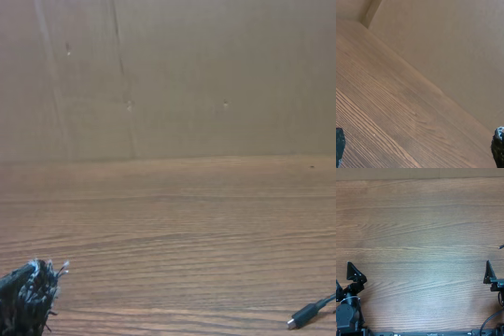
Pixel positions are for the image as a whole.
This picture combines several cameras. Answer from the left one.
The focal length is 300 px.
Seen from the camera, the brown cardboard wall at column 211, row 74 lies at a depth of 22.5 inches.
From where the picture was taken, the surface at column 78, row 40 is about 23.1 inches away.
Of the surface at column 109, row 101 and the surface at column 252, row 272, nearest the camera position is the surface at column 252, row 272.
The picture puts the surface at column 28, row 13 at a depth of 22.8 inches.
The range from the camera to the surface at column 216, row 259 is 14.2 inches.
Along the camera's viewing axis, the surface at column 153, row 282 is 13.5 inches out.
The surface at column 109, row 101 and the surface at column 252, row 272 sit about 17.3 inches from each other.
